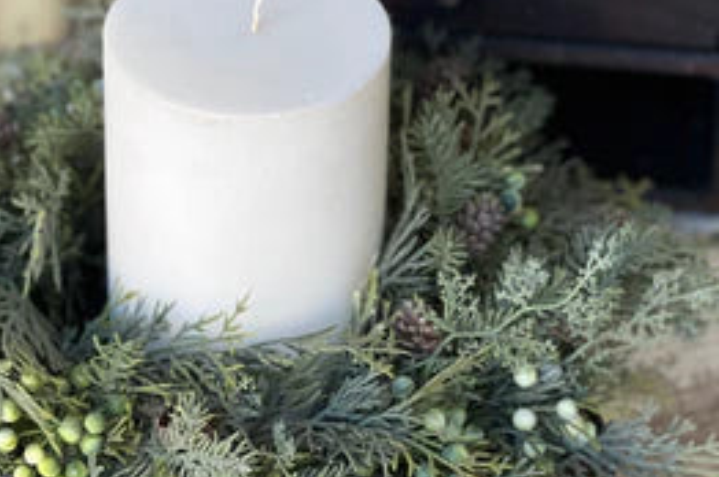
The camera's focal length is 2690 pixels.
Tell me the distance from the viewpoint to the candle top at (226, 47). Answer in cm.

80.0 centimetres

